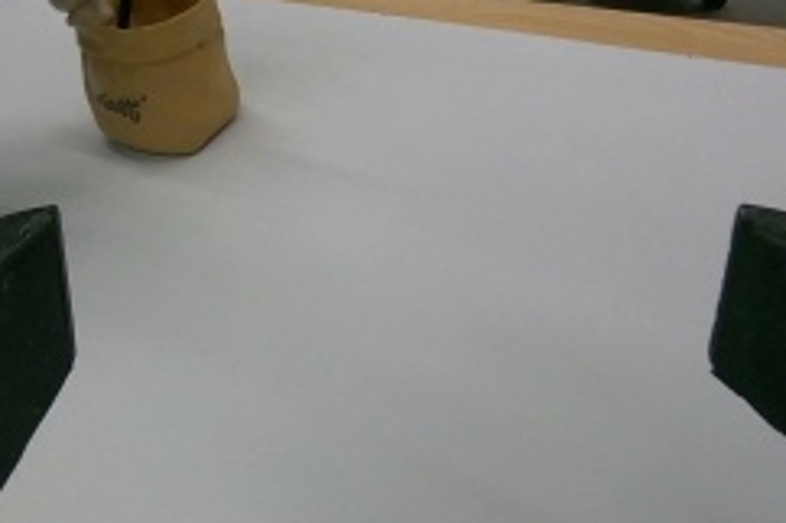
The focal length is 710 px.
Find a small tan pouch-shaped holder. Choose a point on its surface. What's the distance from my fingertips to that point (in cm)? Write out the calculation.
Where the fingertips would meet: pixel (383, 227), depth ≈ 11.2 cm
Small tan pouch-shaped holder: pixel (157, 69), depth ≈ 35.6 cm
Forward = object depth - fingertip depth = 35.6 - 11.2 = 24.4 cm
Right of the fingertips ≈ -9.4 cm
Down from the fingertips ≈ -6.5 cm
Total distance = √(forward² + right² + down²) = √(24.4² + (-9.4)² + (-6.5)²) = 26.9 cm
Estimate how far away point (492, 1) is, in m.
0.547
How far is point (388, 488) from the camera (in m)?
0.219
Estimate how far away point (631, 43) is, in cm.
46.0
